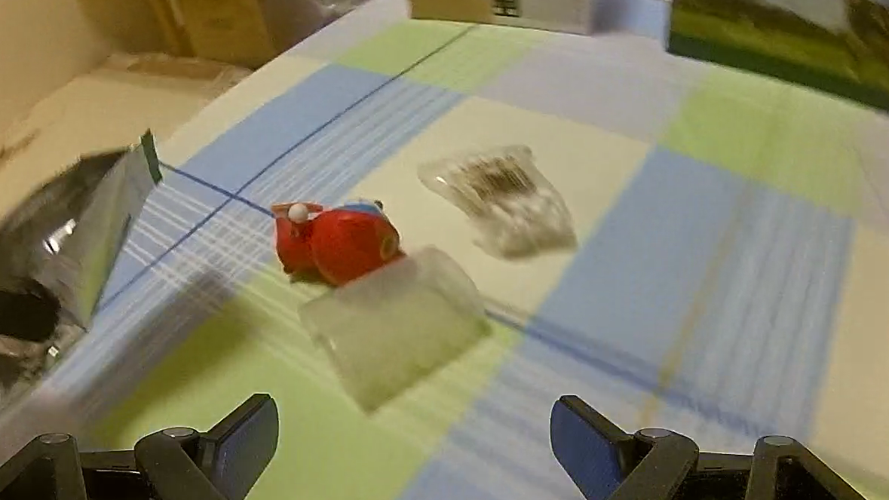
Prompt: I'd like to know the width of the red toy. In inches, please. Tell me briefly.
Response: Maybe 1.5 inches.

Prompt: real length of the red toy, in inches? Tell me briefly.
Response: Maybe 2.6 inches.

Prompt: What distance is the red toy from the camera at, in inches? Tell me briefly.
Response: 10.5 inches from the camera.

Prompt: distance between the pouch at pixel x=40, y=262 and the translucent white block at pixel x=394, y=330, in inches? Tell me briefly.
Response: Straight line: 6.5 inches.

